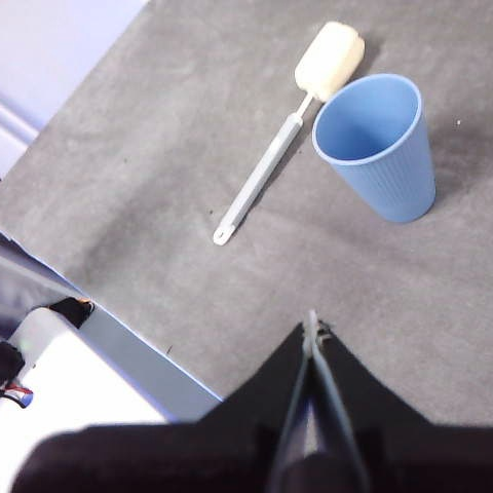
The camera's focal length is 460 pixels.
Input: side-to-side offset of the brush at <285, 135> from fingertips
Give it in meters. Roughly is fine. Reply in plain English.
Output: Taken left-right from the claw, the brush at <285, 135> is located 0.03 meters to the left.
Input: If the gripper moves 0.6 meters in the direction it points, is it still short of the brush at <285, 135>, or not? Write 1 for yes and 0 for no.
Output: 0
